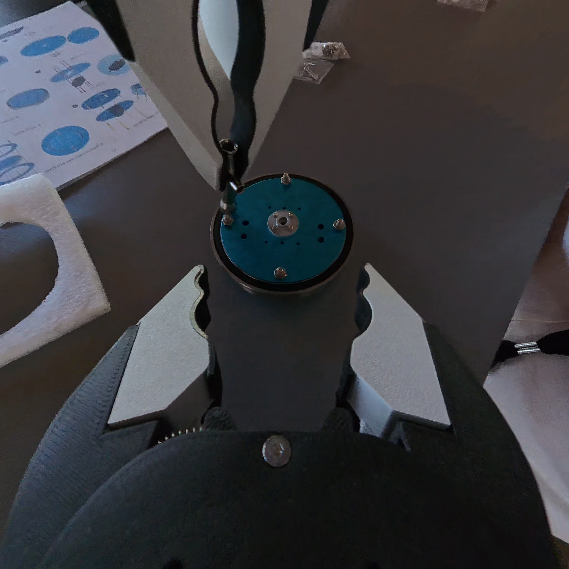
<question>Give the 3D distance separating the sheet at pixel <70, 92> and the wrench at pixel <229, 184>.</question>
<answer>26.3 centimeters</answer>
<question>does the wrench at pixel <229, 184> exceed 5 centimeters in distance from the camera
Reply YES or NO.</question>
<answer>YES</answer>
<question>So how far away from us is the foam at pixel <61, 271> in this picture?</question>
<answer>15.5 centimeters</answer>
